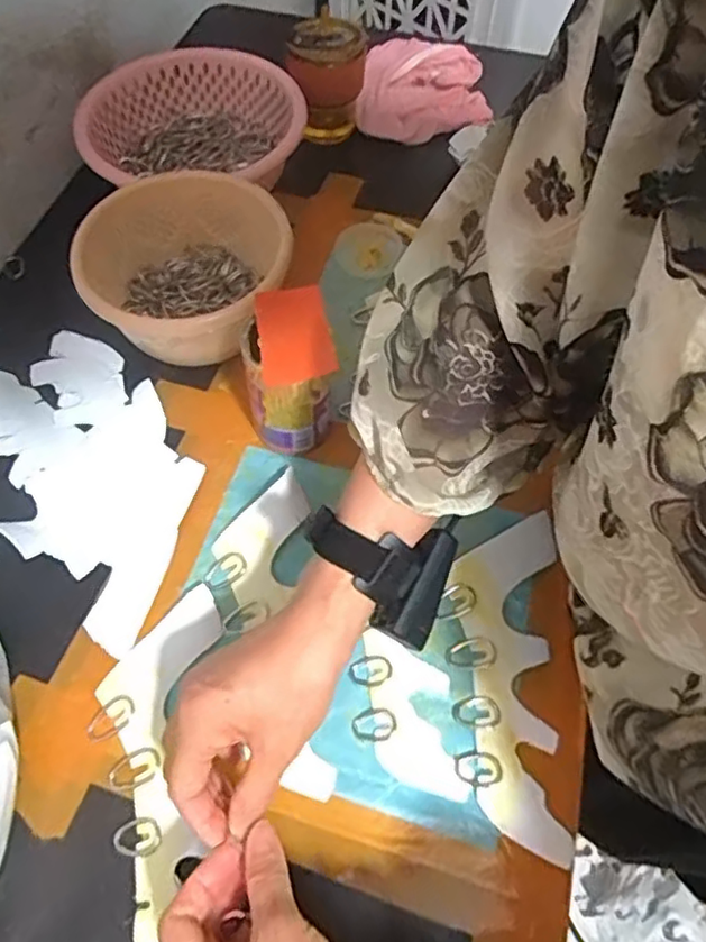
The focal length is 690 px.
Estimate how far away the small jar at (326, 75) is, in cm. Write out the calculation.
Opposite edges: (327, 7), (310, 140)
True span ≈ 14.7 cm
Span in the image = √((327 - 310)² + (140 - 7)²) = 134 px
Depth = focal length × true span / span in the image = 690 × 14.7 / 134 = 75.7 cm
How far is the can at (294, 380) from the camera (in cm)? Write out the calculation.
Opposite edges: (279, 289), (303, 455)
True span ≈ 13.0 cm
Span in the image = √((303 - 279)² + (455 - 289)²) = 168 px
Depth = focal length × true span / span in the image = 690 × 13.0 / 168 = 53.4 cm
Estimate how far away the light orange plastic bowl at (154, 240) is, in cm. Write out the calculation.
Opposite edges: (68, 261), (290, 261)
True span ≈ 19.4 cm
Span in the image = 290 - 68 = 222 px
Depth = focal length × true span / span in the image = 690 × 19.4 / 222 = 60.3 cm
